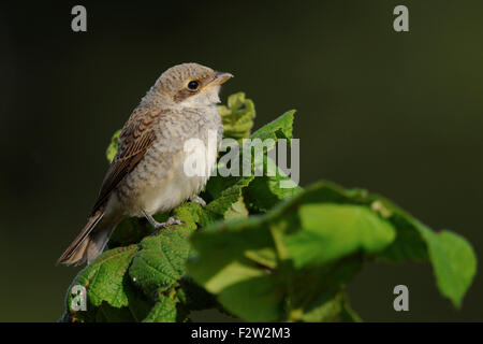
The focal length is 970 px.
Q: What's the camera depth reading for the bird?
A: 0.652 m
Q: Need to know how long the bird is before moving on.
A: 0.160 m
